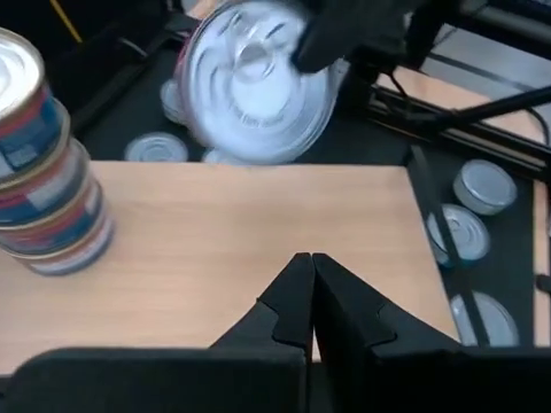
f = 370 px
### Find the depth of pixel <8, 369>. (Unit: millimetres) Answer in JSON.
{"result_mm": 261}

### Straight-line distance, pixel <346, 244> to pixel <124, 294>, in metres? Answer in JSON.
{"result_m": 0.199}

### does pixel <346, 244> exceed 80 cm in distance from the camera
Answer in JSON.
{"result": false}

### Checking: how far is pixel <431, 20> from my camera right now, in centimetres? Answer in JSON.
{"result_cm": 81.5}

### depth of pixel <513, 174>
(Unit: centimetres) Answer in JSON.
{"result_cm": 62.9}

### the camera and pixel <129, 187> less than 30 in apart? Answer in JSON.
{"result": true}

